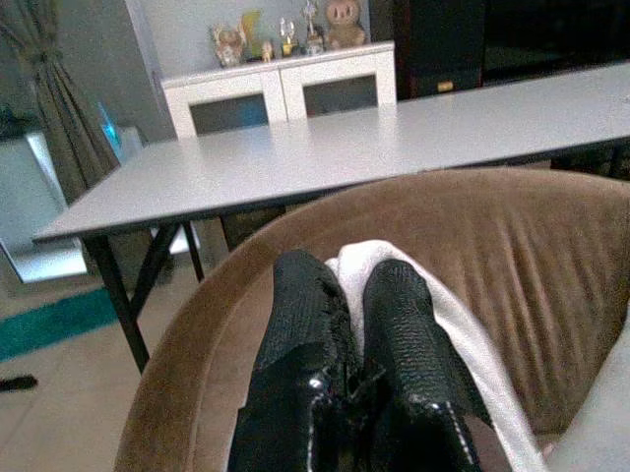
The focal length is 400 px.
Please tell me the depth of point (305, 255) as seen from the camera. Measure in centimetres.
I'd estimate 8.9 centimetres.
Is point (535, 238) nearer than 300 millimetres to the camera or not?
nope
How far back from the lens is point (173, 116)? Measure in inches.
It's 47.8 inches away.
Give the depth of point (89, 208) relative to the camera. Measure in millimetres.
It's roughly 743 millimetres from the lens.
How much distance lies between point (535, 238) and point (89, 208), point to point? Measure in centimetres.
Estimated: 75.7 centimetres.
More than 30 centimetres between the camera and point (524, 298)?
yep
